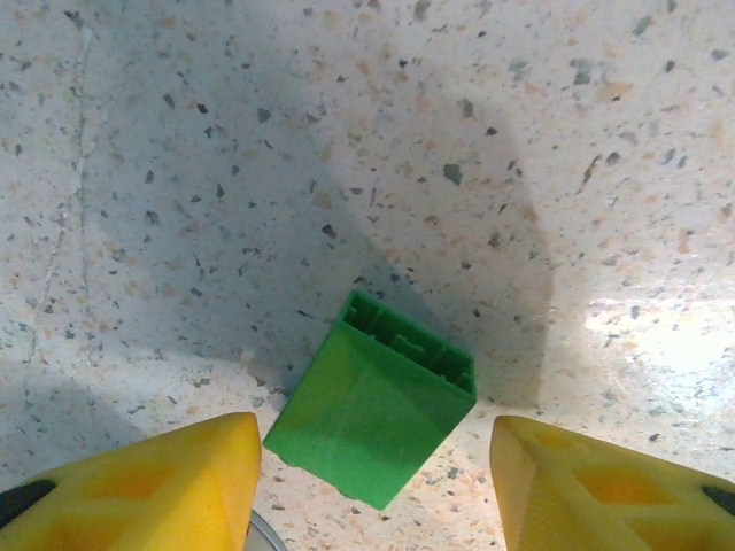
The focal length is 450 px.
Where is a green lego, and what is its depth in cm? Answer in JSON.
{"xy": [384, 390], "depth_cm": 9.0}
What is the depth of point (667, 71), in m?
0.074
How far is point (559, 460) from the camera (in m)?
0.069
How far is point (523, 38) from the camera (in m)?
0.075
